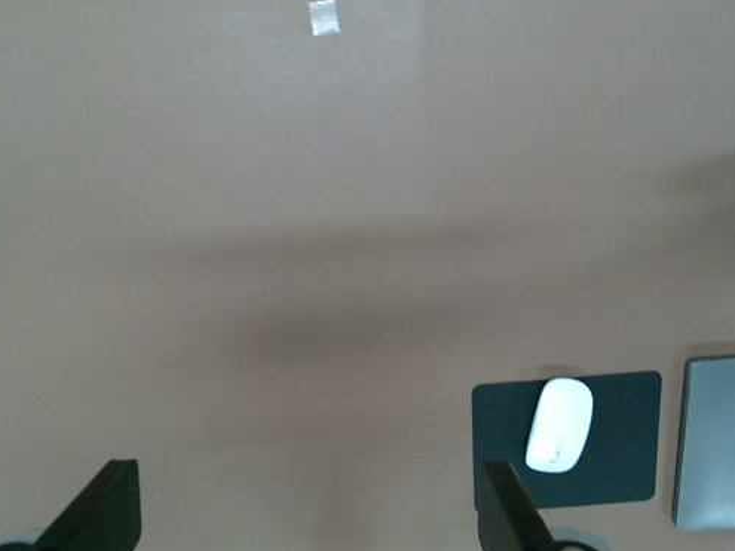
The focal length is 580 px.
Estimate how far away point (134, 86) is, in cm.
54.2
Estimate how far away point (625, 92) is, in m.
0.55
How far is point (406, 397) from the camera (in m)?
0.62
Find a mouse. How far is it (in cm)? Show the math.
Location: (564, 409)
Endpoints: (533, 419), (586, 432)
Span in pixels = sqrt((586 - 533)^2 + (432 - 419)^2) = 55 px
True span: about 6.1 cm
Depth = focal length * true span / span in pixels = 580 * 6.1 / 55 = 64.3 cm
